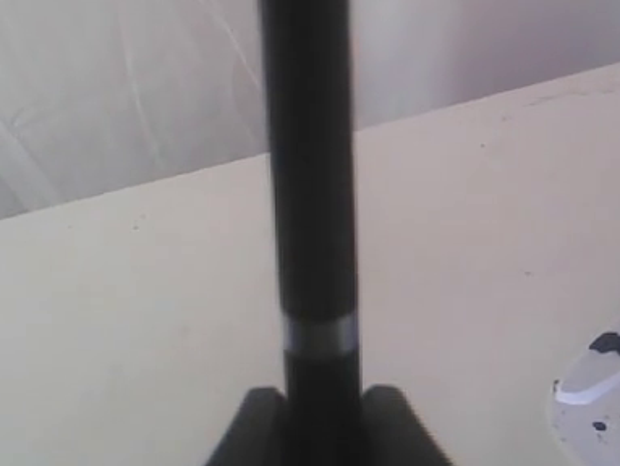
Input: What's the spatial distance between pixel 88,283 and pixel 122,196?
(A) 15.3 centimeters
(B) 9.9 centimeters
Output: A
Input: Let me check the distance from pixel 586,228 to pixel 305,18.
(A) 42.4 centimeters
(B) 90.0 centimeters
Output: A
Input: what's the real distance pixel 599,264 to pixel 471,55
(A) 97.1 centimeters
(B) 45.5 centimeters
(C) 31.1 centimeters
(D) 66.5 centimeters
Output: C
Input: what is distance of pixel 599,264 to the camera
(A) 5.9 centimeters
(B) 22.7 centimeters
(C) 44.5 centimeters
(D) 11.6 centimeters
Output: C
